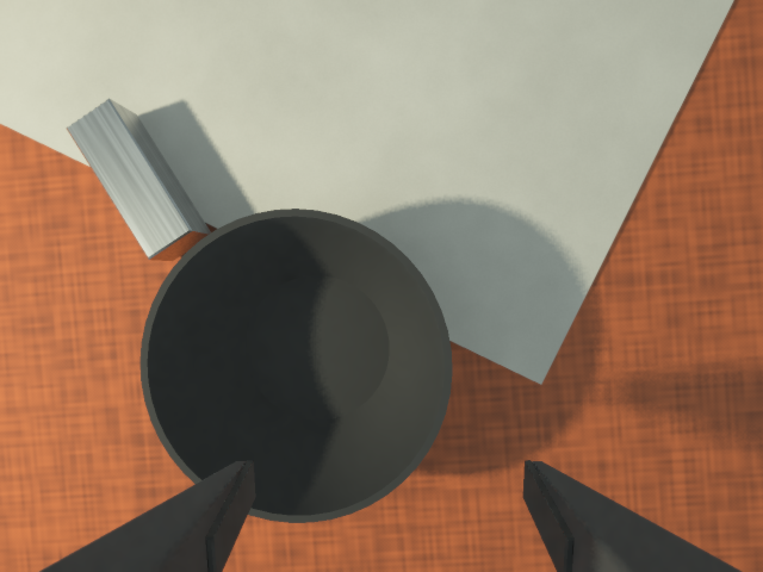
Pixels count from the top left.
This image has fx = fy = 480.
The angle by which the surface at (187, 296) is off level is 74 degrees.
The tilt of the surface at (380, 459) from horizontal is 69 degrees.
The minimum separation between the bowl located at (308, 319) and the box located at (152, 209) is 1.8 cm.
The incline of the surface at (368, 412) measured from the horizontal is 47 degrees.
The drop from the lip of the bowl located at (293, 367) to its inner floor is 4.5 cm.
